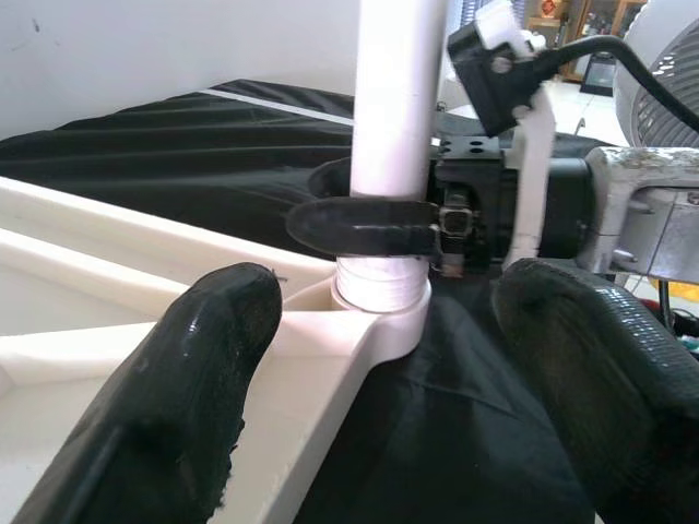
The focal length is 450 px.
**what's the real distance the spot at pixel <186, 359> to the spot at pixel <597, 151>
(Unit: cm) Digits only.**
18.4

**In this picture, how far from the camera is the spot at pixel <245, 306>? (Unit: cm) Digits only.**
8.3

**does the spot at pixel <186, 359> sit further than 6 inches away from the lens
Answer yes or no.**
no

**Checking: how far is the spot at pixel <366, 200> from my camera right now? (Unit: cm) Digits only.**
18.6

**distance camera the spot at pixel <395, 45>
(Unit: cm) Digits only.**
16.2

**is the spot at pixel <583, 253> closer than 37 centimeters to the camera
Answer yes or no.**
yes

